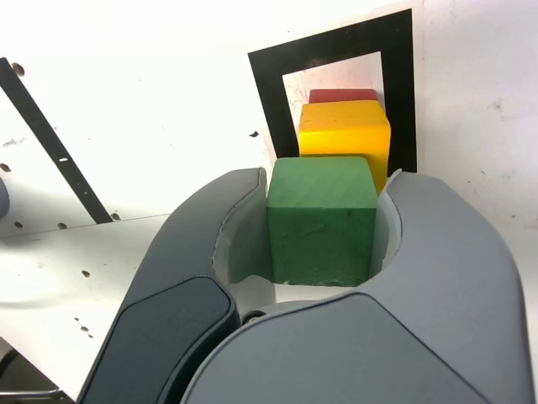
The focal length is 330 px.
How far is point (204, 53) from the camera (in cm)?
21.1
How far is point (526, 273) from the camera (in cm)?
27.4
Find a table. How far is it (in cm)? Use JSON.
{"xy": [150, 102], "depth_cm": 23.6}
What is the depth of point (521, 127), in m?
0.209
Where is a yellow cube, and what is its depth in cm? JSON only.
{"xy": [345, 137], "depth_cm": 14.5}
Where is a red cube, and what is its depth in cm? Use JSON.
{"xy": [344, 94], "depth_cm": 21.2}
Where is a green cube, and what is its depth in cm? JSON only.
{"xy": [319, 221], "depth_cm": 11.3}
